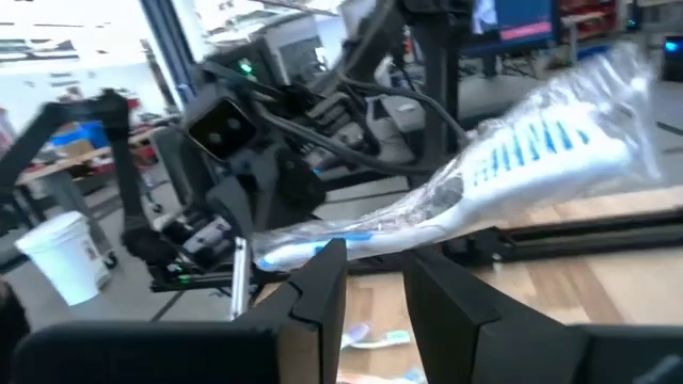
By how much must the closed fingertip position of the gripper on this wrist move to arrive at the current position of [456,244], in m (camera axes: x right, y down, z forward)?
(0.175, 0.065, 0.451)

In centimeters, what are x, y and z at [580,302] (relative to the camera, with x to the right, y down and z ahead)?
(30.6, 14.0, 43.9)

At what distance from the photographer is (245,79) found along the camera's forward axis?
28.6cm

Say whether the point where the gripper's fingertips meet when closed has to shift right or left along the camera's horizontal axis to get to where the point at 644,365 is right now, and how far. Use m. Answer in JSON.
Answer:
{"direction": "right", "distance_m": 0.021}

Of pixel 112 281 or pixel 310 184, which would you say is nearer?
pixel 310 184

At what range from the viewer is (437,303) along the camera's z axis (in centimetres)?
7.6

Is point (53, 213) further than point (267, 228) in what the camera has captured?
Yes

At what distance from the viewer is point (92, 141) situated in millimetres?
3008

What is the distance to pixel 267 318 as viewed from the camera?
0.193 feet

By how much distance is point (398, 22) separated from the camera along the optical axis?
0.411 m

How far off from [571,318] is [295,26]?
5141 mm

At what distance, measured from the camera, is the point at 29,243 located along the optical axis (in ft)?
7.471

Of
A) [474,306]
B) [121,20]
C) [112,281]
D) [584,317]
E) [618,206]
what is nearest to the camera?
[474,306]

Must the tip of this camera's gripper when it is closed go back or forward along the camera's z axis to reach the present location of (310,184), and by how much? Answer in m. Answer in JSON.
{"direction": "forward", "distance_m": 0.149}

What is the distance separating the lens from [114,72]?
13.661ft

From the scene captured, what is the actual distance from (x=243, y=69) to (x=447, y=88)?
299 mm

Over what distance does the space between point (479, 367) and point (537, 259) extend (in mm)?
554

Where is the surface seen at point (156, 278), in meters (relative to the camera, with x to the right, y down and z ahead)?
(-0.390, 0.180, 0.723)

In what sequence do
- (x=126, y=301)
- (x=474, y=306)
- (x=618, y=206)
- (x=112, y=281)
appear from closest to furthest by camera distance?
1. (x=474, y=306)
2. (x=618, y=206)
3. (x=126, y=301)
4. (x=112, y=281)

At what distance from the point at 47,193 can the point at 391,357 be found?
3.620 m

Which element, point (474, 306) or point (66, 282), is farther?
point (66, 282)

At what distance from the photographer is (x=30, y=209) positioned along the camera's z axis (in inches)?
113.68

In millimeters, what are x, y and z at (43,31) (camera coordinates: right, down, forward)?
(-3260, -1769, 3749)

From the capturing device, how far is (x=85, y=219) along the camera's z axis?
264.6 cm

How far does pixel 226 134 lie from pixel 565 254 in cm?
51.9

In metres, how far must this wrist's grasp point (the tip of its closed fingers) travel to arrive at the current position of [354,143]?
0.166

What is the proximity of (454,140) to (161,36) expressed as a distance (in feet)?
1.498
